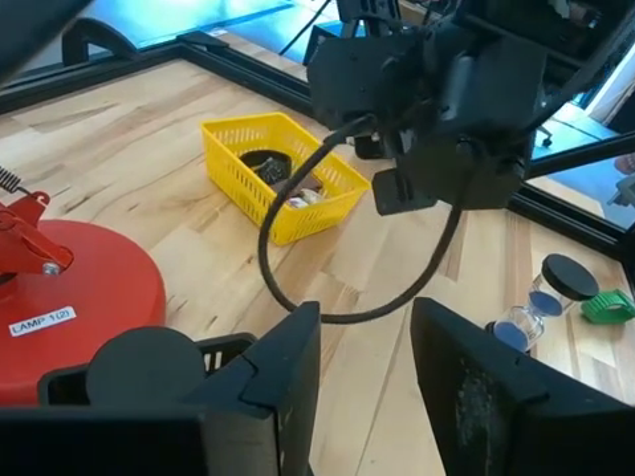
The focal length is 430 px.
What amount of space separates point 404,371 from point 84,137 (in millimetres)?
396

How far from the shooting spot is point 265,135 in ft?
1.627

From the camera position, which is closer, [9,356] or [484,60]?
[484,60]

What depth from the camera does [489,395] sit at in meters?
0.065

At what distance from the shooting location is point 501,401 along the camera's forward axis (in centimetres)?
6.1

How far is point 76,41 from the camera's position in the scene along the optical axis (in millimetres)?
576

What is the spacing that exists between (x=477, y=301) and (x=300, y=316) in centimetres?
38.5

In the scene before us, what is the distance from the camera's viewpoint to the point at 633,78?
3466 mm

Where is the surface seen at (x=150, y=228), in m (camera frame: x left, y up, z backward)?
(0.147, 0.008, -0.383)

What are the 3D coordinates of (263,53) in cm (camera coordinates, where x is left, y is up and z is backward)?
(9.9, 33.6, -78.8)

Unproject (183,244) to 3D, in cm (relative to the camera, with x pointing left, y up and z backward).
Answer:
(11.7, -0.6, -37.9)

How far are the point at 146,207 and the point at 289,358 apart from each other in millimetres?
367

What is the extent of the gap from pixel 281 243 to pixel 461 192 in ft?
0.685

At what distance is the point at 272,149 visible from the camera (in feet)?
1.662

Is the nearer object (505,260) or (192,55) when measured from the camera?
(505,260)

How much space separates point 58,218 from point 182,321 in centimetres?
14.5

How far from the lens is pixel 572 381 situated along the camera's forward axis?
0.064 m

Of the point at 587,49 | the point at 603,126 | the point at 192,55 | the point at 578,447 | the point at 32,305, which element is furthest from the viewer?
the point at 603,126

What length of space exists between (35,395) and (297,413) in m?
0.229

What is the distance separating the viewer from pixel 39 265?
248 mm

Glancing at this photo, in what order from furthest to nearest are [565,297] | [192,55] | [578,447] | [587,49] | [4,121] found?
[192,55]
[4,121]
[565,297]
[587,49]
[578,447]

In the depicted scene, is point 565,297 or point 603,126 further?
point 603,126

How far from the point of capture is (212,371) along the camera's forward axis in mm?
261
